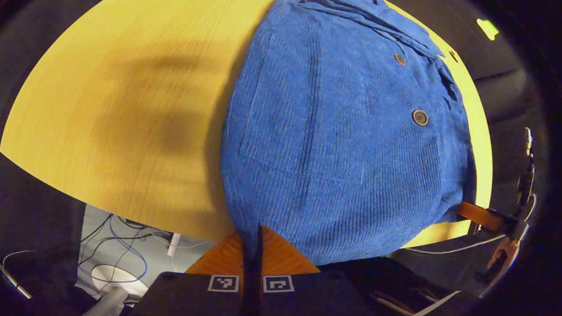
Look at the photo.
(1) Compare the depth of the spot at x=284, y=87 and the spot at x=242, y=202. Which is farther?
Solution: The spot at x=284, y=87.
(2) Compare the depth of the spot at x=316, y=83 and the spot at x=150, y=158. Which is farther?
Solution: The spot at x=316, y=83.
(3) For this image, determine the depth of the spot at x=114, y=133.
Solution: Approximately 13.1 centimeters.
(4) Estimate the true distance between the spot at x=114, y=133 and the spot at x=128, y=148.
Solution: Approximately 2.6 centimeters.
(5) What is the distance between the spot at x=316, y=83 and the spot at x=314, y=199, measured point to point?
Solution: Approximately 12.1 centimeters.
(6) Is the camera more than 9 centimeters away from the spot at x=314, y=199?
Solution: Yes.
